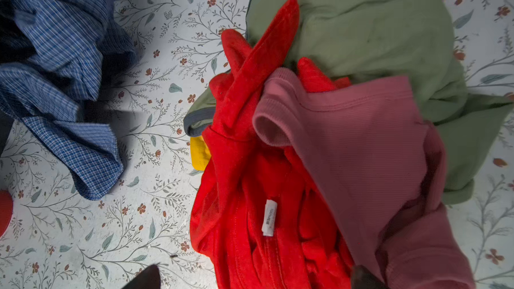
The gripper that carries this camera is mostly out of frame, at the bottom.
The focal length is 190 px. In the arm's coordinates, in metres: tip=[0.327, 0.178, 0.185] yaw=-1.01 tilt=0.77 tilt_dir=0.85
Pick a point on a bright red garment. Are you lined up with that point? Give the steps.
Bright red garment: at (272, 273)
Spot straight below the gripper: (276, 254)
Error right in the picture ≈ -0.004 m
Error up in the picture ≈ -0.013 m
Picture right, in the arm's axes = (cos(yaw), sin(yaw)) = (cos(-1.01), sin(-1.01)) = (0.532, -0.847)
Picture up, in the arm's axes = (-sin(yaw), cos(yaw)) = (0.847, 0.532)
Move = error right × picture right + error up × picture up = -0.004 × (0.532, -0.847) + (-0.013) × (0.847, 0.532) = (-0.013, -0.004) m
New position = tip + move = (0.327, 0.178) + (-0.013, -0.004) = (0.314, 0.174) m
Length of the move = √((-0.013)² + (-0.004)²) = 0.014 m
Lined up (within 0.02 m)? 0.014 < 0.02, so yes
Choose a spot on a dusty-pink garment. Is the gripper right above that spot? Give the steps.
Dusty-pink garment: at (369, 150)
Spot straight below the gripper: (276, 254)
Error right in the picture ≈ 0.078 m
Error up in the picture ≈ 0.075 m
Picture right, in the arm's axes = (cos(yaw), sin(yaw)) = (cos(-1.01), sin(-1.01)) = (0.532, -0.847)
Picture up, in the arm's axes = (-sin(yaw), cos(yaw)) = (0.847, 0.532)
Move = error right × picture right + error up × picture up = 0.078 × (0.532, -0.847) + 0.075 × (0.847, 0.532) = (0.105, -0.026) m
New position = tip + move = (0.327, 0.178) + (0.105, -0.026) = (0.432, 0.152) m
Length of the move = √(0.105² + (-0.026)²) = 0.108 m
Lined up (within 0.02 m)? 0.108 ≥ 0.02, so no
